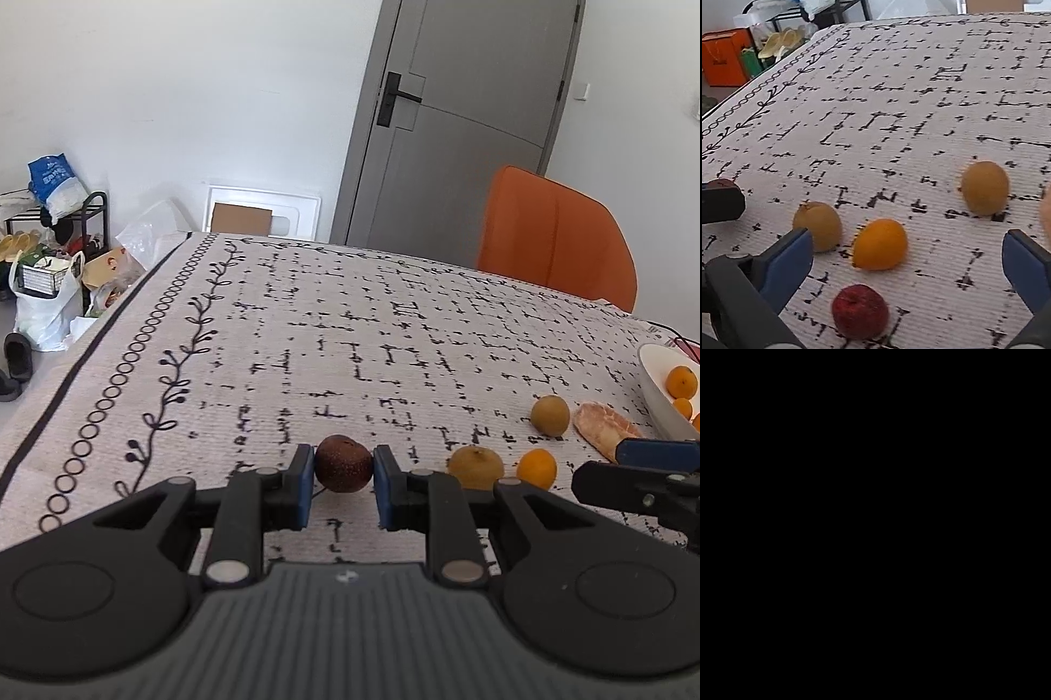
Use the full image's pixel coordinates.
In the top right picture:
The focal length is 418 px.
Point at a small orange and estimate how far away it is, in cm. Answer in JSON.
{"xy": [879, 244], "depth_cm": 18.9}
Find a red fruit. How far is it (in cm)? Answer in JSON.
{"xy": [859, 311], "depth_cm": 15.8}
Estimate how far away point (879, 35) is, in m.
0.469
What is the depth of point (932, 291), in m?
0.178
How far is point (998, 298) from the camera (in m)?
0.168
